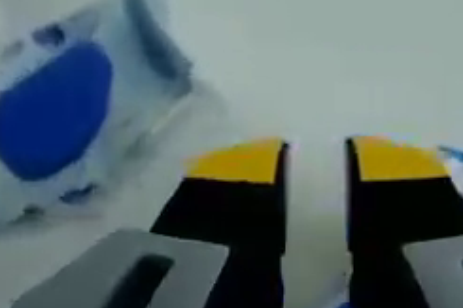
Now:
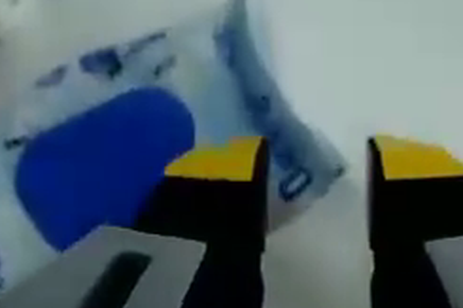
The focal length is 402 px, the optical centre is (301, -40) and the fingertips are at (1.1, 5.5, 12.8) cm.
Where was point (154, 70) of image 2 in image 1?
[86, 34]
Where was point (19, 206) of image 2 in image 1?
out of view
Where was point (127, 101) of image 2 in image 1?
[68, 57]
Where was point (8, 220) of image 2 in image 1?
out of view
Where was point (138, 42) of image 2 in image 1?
[76, 15]
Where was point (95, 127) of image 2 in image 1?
[46, 82]
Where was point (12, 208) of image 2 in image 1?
out of view
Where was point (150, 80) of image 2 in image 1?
[84, 40]
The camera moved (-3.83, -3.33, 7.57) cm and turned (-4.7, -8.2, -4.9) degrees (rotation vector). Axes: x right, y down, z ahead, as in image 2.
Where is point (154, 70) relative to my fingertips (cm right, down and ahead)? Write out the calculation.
In image 1: (86, 34)
Lens distortion: large, but it mostly cancels out here
With the camera's turn undone = (86, 34) rotated by (4.7, 8.2, 4.9) degrees = (153, -18)
Disparity in y = -18 − 70 = -88 px
Pixels from centre = -18 − (-40) = 22 px
Depth = (focal length × move down − pixels from centre × move ahead) ÷ disparity = (402 × (-3.33) − 22 × 7.57) ÷ (-88) = (-1338.66 − 166.54) ÷ (-88) = -1505.2 ÷ (-88) = 17.1 cm
Right of the camera ≈ -6.8 cm
Down from the camera ≈ 5.1 cm
From the fingertips = (right, down, depth) − fingertips = (-6.8, 5.1, 17.1) − (1.1, 5.5, 12.8) = (-7.9, -0.4, 4.3) cm
Would closing now pinch that exact spot? no
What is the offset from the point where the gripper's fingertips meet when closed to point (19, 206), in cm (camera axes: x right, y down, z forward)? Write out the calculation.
In image 1: out of view, so can't triangulate
Estimated depth ≈ 13.8 cm
Right of the camera ≈ -14.5 cm
Down from the camera ≈ 12.7 cm
From the fingertips = (right, down, depth) − fingertips = (-14.5, 12.7, 13.8) − (1.1, 5.5, 12.8) = (-15.6, 7.2, 1.0) cm
Would closing now pinch that exact spot? no
